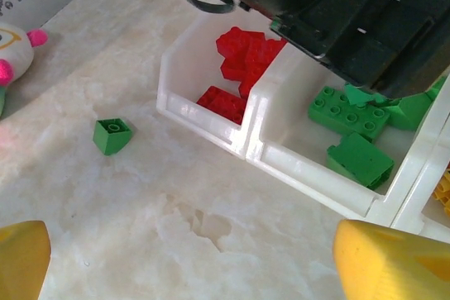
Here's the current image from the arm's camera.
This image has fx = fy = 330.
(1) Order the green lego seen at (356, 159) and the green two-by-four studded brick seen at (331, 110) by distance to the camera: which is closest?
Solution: Of the green lego seen at (356, 159) and the green two-by-four studded brick seen at (331, 110), nearest the camera position is the green lego.
